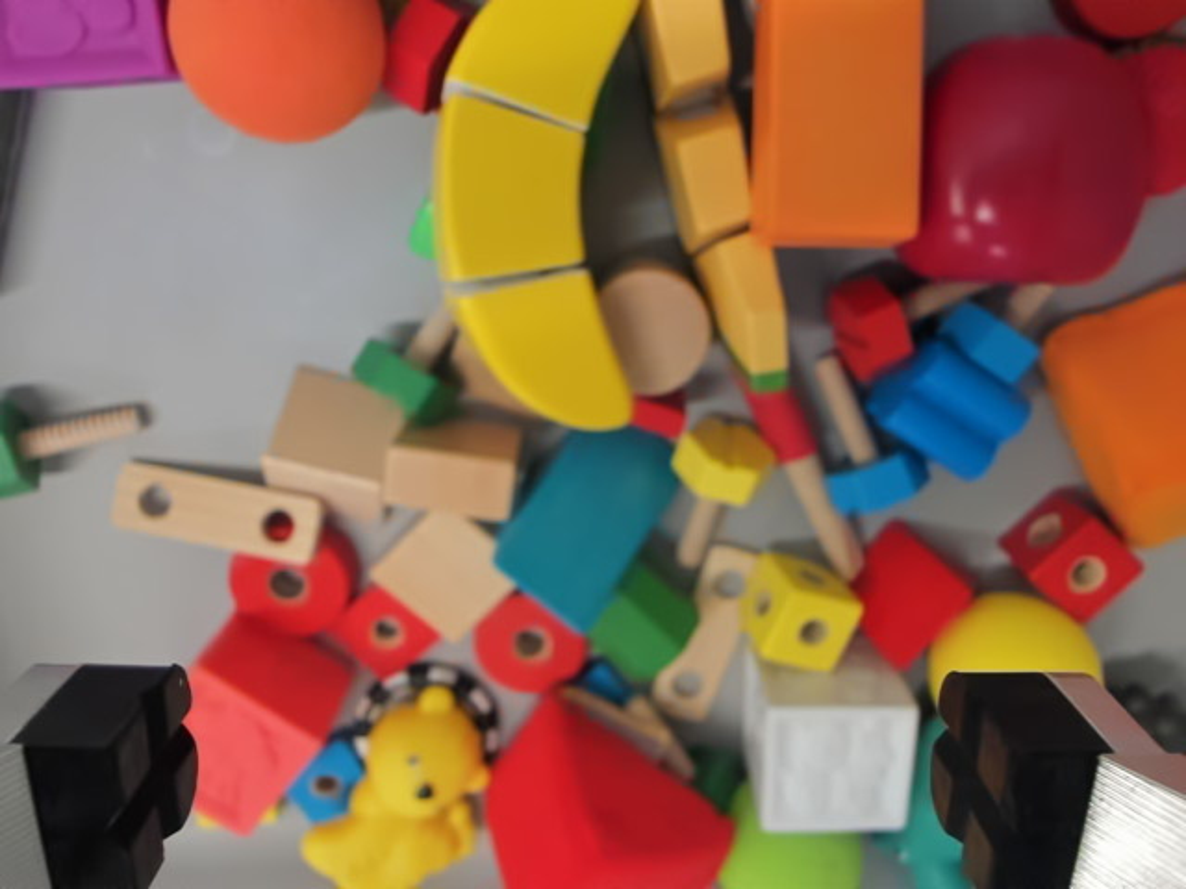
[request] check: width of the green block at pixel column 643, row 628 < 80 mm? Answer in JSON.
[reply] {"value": true}
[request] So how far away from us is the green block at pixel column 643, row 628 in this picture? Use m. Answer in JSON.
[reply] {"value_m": 0.355}
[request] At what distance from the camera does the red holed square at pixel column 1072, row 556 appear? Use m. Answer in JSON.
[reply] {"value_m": 0.352}
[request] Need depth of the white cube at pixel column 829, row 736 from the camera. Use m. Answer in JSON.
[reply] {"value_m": 0.352}
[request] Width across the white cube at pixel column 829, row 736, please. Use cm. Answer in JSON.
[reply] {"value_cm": 6.7}
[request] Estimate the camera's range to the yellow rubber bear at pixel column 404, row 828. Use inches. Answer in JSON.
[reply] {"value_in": 15.4}
